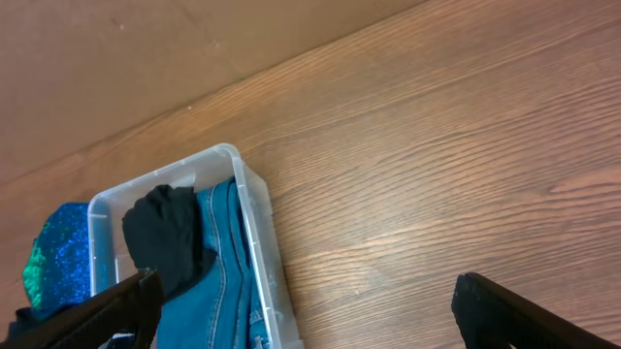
The side of the gripper that the black garment @ (162, 234) is on is the left.
To center the blue cloth @ (208, 321) on the tool axis, the gripper moves 14.9 cm left and 32.1 cm down.
Ignoring sideways offset, the container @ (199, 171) is ahead of the fingertips along the tool axis by 37.3 cm.
Relative to the gripper, the container is on the left.
